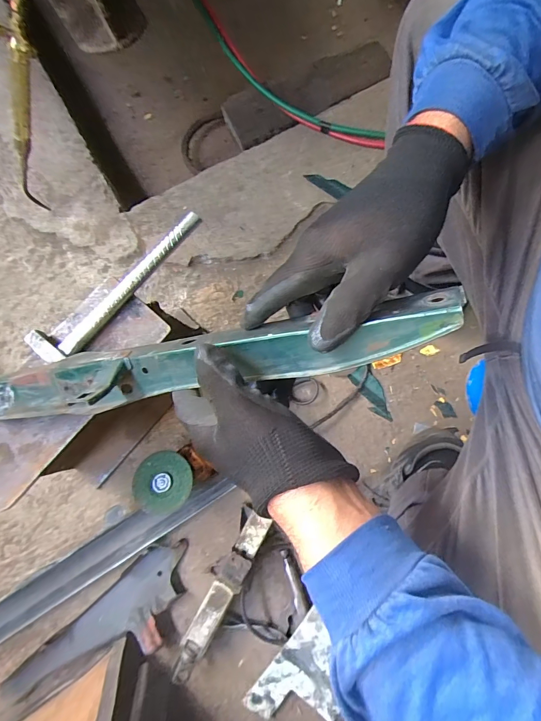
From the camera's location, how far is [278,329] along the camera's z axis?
290 mm

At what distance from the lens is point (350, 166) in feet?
2.543

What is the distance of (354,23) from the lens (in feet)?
3.176

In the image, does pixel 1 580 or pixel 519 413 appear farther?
pixel 1 580

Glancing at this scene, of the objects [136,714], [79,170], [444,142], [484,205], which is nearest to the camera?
[444,142]

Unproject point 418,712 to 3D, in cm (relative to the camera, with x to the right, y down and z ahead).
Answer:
(7.1, 16.5, 18.1)

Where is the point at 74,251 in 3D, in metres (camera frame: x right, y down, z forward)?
(-0.411, -0.238, 0.800)

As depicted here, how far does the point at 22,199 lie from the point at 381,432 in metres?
0.909

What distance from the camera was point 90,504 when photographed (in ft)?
2.448

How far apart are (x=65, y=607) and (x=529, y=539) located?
0.768m

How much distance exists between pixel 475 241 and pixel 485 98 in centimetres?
17.8

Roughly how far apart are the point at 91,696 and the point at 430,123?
869 millimetres

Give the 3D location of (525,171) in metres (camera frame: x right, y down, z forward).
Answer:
(0.237, -0.176, 0.305)

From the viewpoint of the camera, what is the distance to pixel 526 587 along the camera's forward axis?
26.9cm

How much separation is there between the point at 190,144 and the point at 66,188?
31.1cm

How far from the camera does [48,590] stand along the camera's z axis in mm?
726

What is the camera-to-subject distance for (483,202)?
325 mm

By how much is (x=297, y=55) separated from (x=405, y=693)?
1.177m

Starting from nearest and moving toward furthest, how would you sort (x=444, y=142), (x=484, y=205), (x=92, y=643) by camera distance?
1. (x=444, y=142)
2. (x=484, y=205)
3. (x=92, y=643)

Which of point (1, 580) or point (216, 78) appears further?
point (216, 78)

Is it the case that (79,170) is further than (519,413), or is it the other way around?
(79,170)

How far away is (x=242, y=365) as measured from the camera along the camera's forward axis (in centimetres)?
30.2

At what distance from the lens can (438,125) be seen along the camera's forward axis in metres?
0.208
